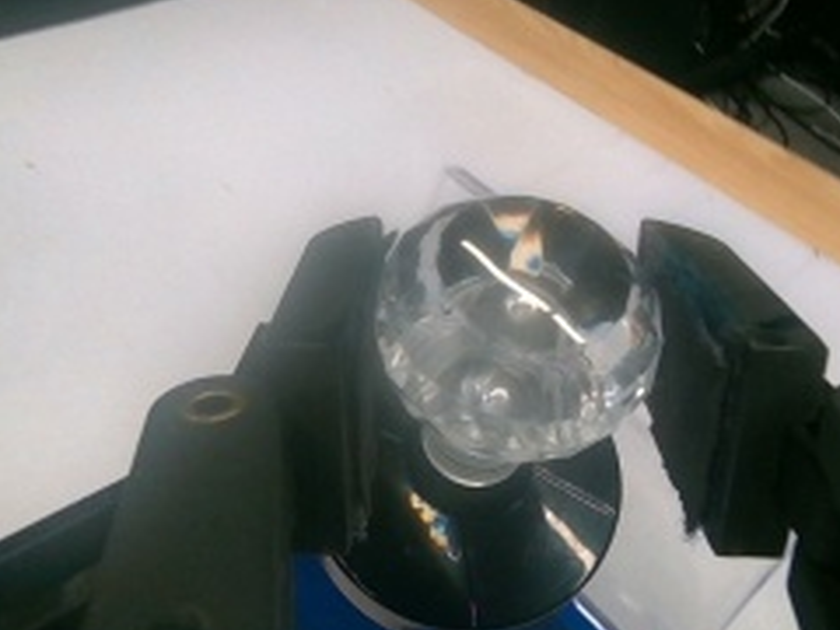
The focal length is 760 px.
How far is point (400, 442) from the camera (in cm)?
10.7
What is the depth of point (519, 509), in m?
0.11
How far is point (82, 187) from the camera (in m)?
0.35
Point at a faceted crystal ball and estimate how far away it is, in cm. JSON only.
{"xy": [484, 390], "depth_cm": 8.4}
